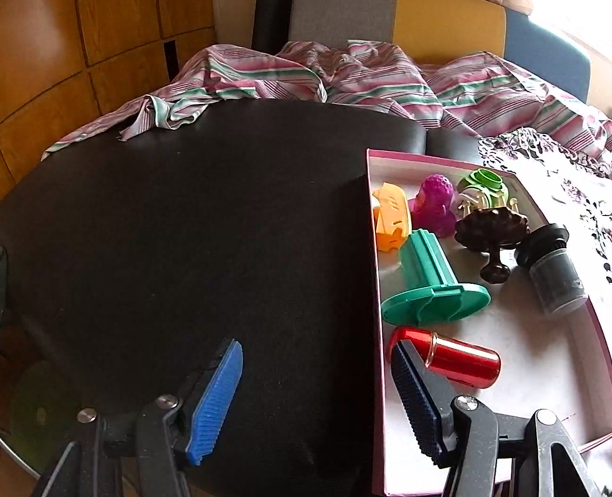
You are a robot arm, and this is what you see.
Q1. What is the true 3D distance from pixel (x=432, y=293) to the red cylinder near (x=453, y=360)?
A1. Roughly 4.1cm

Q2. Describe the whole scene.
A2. Two gripper fingers with ridged pads reach in over a black padded surface, and a shallow white box with pinkish-red edges sits on the right. The box holds several small colorful objects, including orange, purple, green, dark brown and shiny red ones, plus a clear container with a black lid. Behind them are striped fabric, cushions and wooden panels.

Q3. Which is farther from the spot the photo was taken from, pixel (x=304, y=166) or pixel (x=179, y=260)?
A3. Pixel (x=304, y=166)

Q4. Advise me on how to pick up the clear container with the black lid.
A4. Grip it gently around its clear body rather than by the lid, in case the lid is loose.

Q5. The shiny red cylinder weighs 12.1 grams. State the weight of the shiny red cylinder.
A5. 12.1 grams

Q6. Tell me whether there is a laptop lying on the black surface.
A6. No, there is no laptop on the black surface.

